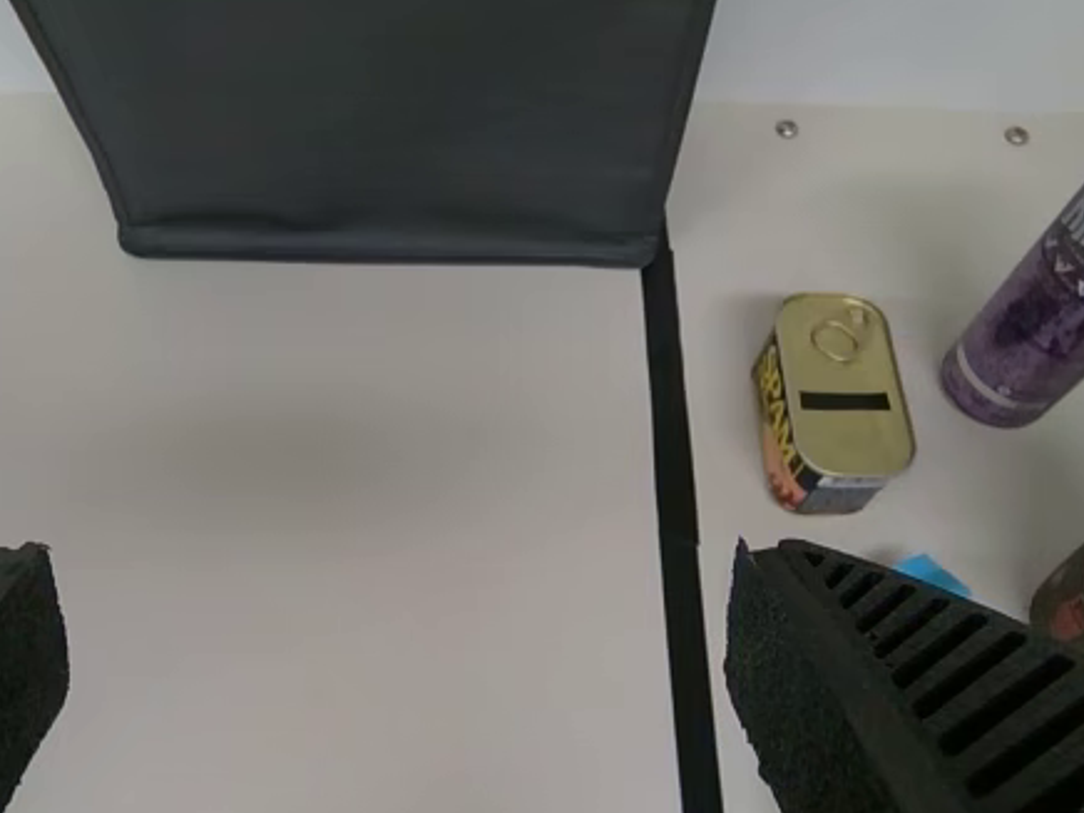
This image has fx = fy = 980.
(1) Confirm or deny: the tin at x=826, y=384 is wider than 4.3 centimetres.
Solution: Yes.
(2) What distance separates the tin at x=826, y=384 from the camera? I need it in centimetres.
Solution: 46.0 centimetres.
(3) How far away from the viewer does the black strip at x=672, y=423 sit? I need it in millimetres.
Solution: 503 millimetres.
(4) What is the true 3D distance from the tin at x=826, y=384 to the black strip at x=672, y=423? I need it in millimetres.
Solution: 79 millimetres.
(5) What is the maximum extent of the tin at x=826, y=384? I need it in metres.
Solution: 0.110 metres.
